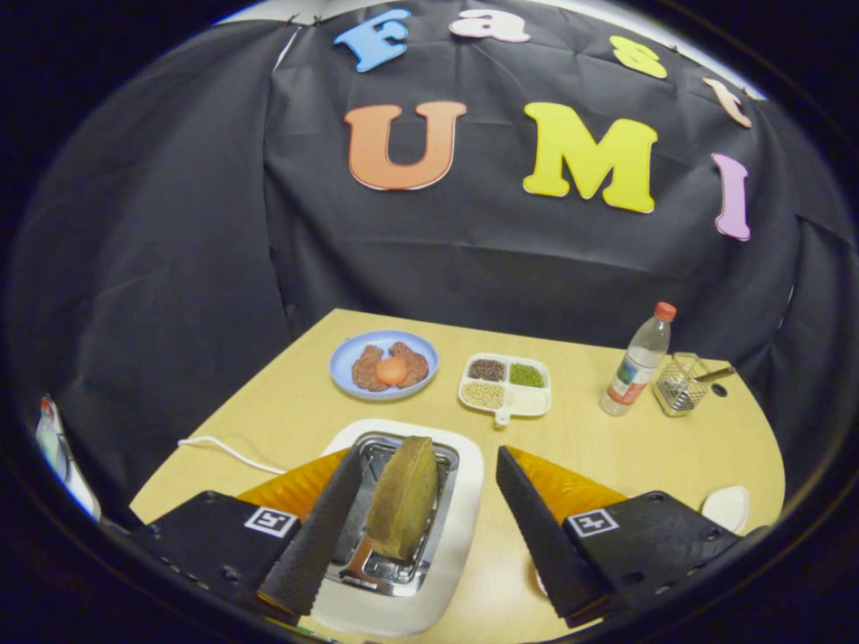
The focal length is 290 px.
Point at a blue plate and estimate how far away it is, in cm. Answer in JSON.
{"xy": [382, 337], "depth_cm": 61.5}
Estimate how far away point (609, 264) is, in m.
0.66
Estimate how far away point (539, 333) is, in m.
0.78
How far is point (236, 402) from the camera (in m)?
0.41
